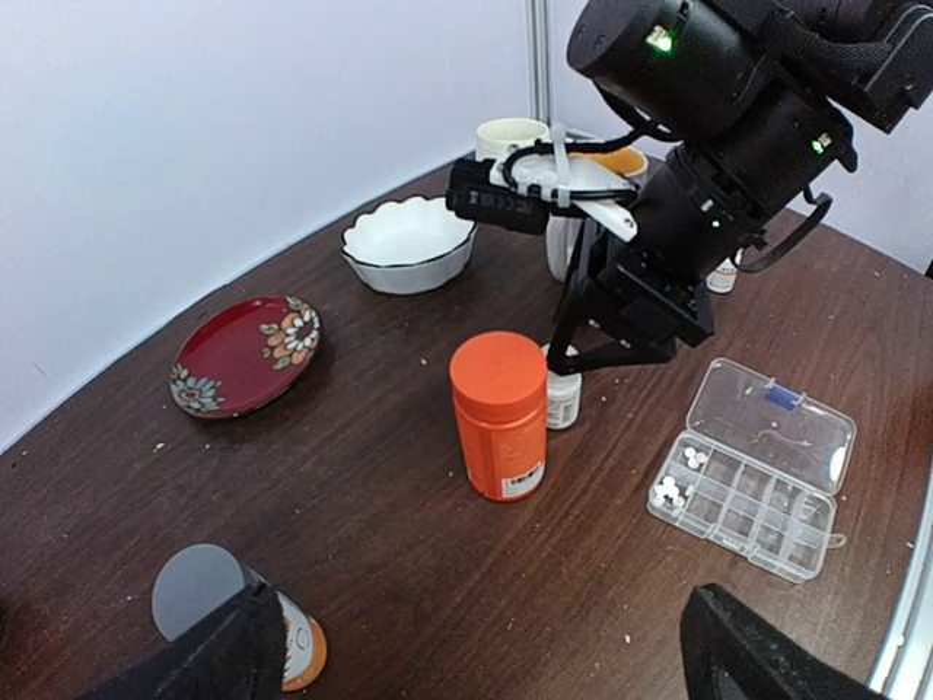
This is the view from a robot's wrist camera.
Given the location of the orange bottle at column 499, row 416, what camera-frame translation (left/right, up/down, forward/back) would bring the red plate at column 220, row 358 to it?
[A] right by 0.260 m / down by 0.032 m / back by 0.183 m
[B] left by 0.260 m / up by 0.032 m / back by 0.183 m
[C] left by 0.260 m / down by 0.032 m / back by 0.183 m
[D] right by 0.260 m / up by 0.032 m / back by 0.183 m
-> A
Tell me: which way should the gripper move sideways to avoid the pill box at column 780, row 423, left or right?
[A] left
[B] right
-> A
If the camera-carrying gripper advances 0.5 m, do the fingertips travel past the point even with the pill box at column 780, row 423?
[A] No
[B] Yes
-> B
